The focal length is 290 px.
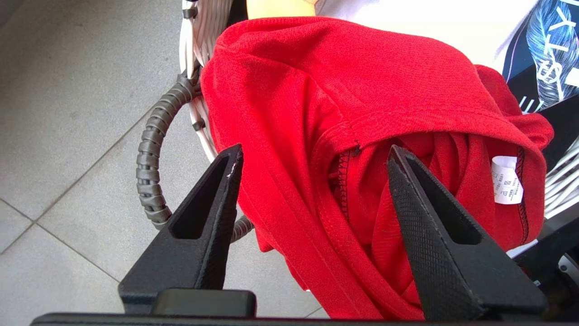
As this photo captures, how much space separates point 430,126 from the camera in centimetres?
14.1

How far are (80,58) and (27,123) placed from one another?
16.1 centimetres

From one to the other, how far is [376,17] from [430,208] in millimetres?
171

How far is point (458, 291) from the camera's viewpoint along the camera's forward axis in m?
0.072

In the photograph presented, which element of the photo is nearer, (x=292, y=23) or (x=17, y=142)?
(x=292, y=23)

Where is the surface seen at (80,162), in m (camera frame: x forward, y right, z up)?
(0.567, -0.403, 0.004)

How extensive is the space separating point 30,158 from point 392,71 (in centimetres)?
67.3

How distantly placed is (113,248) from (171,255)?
0.687 m

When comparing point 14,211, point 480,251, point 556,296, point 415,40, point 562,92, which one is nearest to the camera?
point 480,251

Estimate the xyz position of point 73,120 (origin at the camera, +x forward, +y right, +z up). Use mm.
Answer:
(537, -393, 81)

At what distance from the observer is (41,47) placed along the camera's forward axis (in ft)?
1.605

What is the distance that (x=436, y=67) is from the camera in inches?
5.94

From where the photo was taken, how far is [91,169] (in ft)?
1.886

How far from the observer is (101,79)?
517 mm

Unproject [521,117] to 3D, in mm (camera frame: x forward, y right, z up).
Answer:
(184, 143, 29)

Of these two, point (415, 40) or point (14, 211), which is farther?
point (14, 211)

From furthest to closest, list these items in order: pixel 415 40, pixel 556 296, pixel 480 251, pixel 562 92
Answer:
1. pixel 556 296
2. pixel 562 92
3. pixel 415 40
4. pixel 480 251

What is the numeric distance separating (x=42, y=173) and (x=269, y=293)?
54.4 cm

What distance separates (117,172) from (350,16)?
544mm

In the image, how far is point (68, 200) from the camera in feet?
1.947

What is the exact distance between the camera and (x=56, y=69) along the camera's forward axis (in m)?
0.504

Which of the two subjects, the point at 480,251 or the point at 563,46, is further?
the point at 563,46

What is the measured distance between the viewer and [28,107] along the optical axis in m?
0.521
